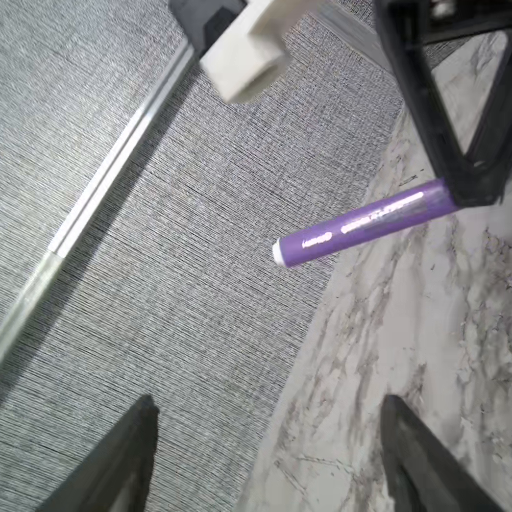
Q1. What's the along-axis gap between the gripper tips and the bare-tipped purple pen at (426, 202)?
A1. Roughly 6.6 cm.

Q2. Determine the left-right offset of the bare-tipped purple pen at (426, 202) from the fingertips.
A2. Right by 6.8 cm.

